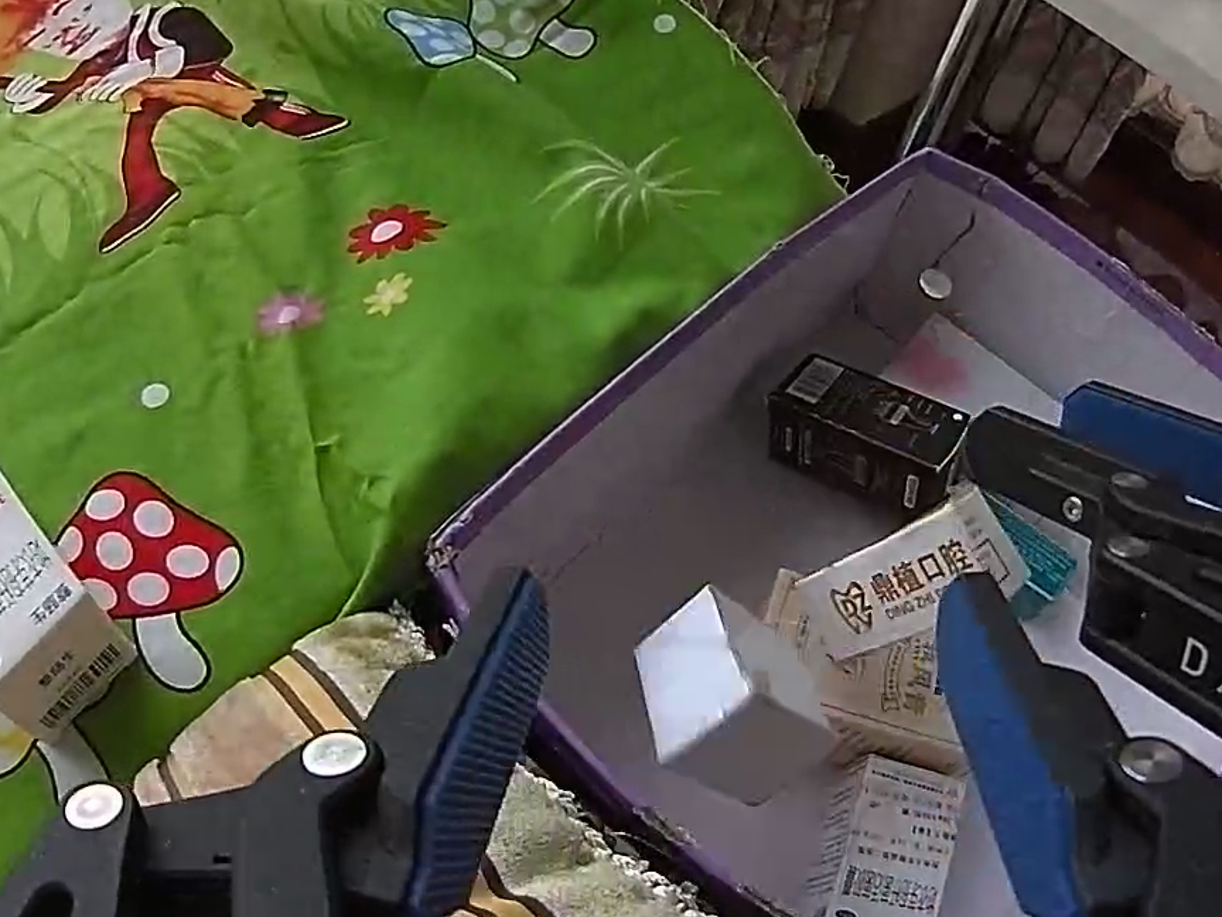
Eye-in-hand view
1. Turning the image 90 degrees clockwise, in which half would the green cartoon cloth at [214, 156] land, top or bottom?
top
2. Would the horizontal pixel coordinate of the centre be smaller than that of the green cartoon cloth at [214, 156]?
no
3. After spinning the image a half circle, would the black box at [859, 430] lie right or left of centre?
left
